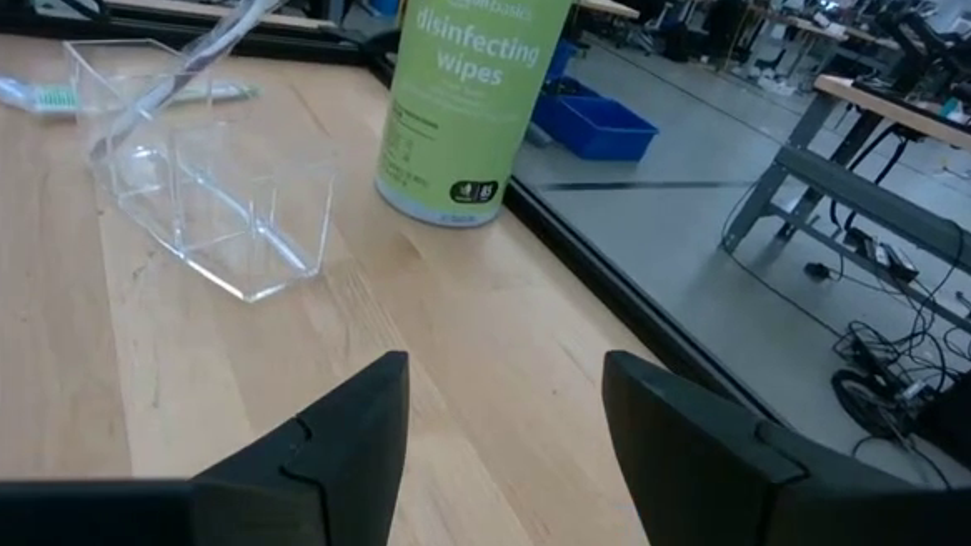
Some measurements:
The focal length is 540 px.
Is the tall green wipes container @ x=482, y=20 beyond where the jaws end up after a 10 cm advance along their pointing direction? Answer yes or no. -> Yes.
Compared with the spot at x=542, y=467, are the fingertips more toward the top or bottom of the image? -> Top.
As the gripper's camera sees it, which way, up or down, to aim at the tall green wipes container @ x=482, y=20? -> Up.
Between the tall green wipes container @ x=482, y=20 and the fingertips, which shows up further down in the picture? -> The fingertips.
